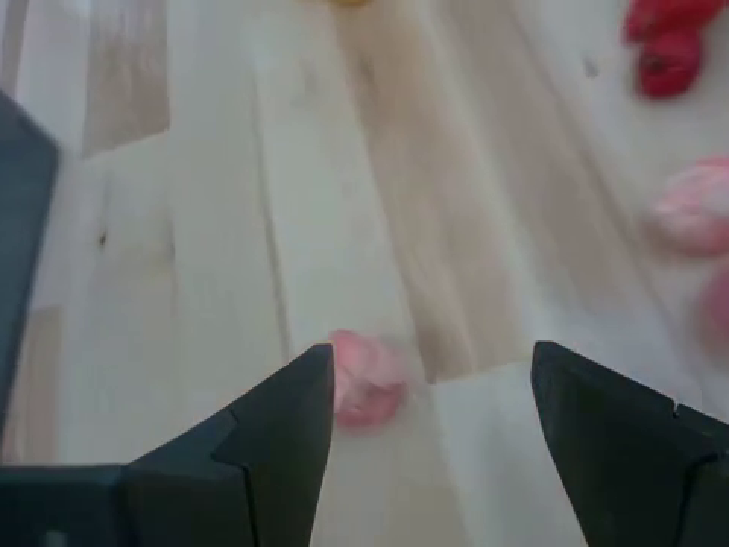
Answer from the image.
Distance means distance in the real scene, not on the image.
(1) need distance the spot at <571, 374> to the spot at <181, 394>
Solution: About 0.142 meters.
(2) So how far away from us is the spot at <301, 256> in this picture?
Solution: About 0.190 meters.
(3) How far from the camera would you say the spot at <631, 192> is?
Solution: About 0.168 meters.
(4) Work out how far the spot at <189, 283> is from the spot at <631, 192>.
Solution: About 0.168 meters.
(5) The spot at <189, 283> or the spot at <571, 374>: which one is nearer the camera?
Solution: The spot at <571, 374>.
